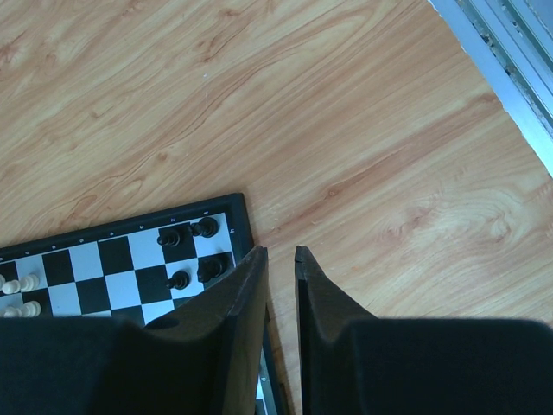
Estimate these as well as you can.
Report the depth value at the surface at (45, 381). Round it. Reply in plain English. Around 3cm.
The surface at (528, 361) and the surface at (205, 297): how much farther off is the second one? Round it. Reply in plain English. That's about 6cm.
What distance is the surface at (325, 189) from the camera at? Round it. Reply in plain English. 31cm.
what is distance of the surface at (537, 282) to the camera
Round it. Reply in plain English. 27cm or so.
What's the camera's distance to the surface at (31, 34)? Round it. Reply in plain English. The camera is 38cm from the surface at (31, 34).
